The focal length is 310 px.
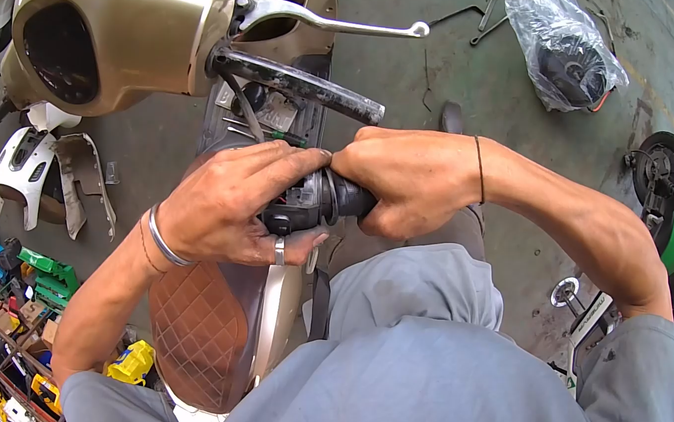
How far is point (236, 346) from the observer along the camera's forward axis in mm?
669

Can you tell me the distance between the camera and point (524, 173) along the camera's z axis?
175 millimetres

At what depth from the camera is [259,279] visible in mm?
679

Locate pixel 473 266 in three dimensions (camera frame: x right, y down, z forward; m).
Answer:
(0.233, 0.087, 0.477)

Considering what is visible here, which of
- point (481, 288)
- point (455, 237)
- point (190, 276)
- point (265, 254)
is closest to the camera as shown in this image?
point (265, 254)

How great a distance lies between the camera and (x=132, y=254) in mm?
204

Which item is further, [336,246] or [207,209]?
[336,246]

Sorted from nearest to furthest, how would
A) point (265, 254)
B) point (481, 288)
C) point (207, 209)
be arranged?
point (207, 209) → point (265, 254) → point (481, 288)

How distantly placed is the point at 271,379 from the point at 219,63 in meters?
0.298

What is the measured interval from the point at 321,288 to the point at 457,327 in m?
0.260

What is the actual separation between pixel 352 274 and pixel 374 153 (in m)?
0.351

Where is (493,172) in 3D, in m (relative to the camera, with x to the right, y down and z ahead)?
(0.099, -0.027, 0.176)

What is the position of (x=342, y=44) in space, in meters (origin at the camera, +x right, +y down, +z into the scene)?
(0.031, -0.660, 1.074)

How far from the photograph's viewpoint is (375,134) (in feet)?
0.685

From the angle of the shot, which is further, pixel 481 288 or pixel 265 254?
pixel 481 288

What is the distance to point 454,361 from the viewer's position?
23.5 cm

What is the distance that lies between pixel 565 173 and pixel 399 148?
1.415 metres

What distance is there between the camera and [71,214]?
139.7cm

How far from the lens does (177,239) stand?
0.195 metres

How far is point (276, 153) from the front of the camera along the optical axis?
20.0 centimetres

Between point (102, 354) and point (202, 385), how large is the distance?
59.4 centimetres

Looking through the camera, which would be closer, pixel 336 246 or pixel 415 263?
pixel 415 263

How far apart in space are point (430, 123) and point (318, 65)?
0.532m
